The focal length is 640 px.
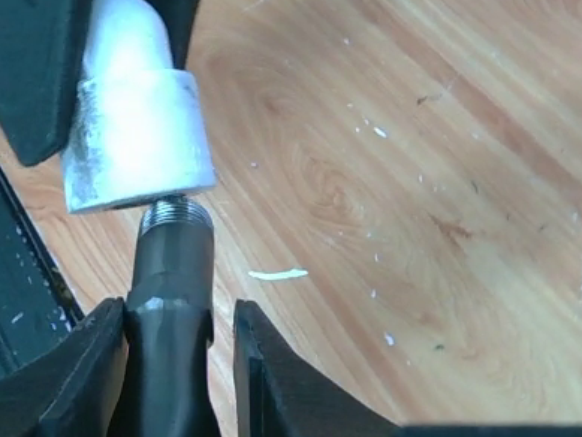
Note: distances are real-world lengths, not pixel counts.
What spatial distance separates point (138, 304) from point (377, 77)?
1.027 feet

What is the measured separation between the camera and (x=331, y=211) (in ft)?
1.26

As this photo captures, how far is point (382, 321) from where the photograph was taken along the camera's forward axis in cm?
35.6

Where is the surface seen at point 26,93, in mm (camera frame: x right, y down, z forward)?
(-60, -28, 140)

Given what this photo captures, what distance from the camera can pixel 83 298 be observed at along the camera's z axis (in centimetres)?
38.3

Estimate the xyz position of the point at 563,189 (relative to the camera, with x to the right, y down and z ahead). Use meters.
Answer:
(0.146, -0.015, 0.370)

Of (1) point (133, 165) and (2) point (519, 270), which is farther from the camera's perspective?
(2) point (519, 270)

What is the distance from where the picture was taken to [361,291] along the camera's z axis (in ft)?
1.19

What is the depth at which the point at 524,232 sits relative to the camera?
1.195ft

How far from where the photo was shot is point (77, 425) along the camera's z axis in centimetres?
8.6

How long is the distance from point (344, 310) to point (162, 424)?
261mm

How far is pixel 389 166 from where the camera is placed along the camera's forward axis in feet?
1.27

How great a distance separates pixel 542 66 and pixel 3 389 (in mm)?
380

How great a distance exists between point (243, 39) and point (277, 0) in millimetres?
37

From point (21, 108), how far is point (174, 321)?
6.2 centimetres

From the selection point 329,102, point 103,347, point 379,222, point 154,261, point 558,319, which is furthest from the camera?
point 329,102

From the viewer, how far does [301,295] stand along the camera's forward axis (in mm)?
367

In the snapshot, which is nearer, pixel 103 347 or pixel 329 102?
pixel 103 347

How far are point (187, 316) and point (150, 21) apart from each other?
7.2cm

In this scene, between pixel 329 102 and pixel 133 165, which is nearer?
pixel 133 165

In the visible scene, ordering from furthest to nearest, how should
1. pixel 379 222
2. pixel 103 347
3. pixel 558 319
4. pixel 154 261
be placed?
1. pixel 379 222
2. pixel 558 319
3. pixel 154 261
4. pixel 103 347

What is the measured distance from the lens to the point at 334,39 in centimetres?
42.5

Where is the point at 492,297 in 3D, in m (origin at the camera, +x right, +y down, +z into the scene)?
(0.105, 0.042, 0.354)
